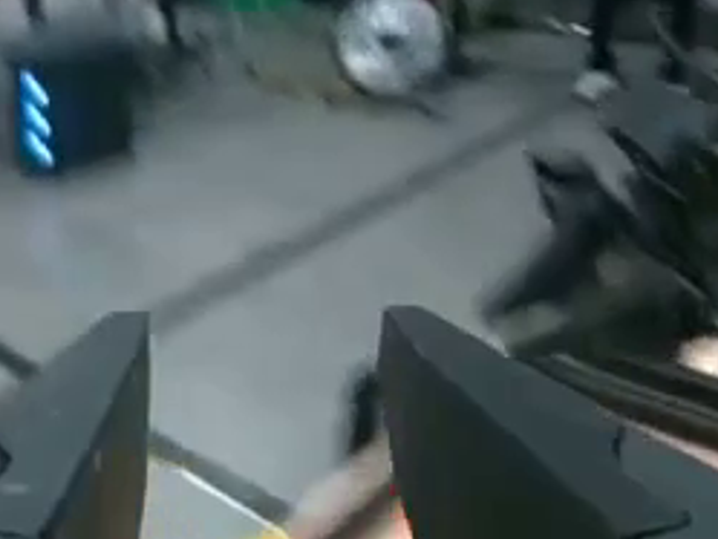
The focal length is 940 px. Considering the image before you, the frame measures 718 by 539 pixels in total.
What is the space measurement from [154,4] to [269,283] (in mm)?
2316

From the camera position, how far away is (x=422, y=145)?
4.026m

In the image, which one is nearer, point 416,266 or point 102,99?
point 416,266

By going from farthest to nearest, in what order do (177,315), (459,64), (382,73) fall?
(459,64)
(382,73)
(177,315)

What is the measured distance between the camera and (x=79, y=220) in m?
3.195

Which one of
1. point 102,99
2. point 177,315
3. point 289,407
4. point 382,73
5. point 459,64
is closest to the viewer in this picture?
point 289,407

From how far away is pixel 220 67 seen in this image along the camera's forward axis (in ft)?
16.161

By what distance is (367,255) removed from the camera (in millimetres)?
3035

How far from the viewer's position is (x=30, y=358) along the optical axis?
7.787 ft

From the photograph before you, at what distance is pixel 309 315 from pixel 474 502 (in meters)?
2.586

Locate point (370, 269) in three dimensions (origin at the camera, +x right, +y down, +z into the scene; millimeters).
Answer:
(24, -3, 2950)

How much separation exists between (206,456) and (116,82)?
2020mm

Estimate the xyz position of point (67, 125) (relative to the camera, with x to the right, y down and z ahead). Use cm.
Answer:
(-112.7, -55.6, 347.2)

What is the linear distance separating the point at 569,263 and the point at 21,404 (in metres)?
0.439

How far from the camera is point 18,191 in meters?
3.431

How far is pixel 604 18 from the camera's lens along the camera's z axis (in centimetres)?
450.1

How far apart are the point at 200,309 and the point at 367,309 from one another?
18.71 inches

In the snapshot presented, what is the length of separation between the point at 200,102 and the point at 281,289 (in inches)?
79.44

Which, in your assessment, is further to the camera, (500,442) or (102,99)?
(102,99)

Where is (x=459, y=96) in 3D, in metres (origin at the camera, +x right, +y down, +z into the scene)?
(0.472, -0.844, 4.644)

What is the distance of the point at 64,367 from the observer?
8.6cm

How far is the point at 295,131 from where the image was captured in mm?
4150

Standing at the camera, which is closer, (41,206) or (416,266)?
(416,266)
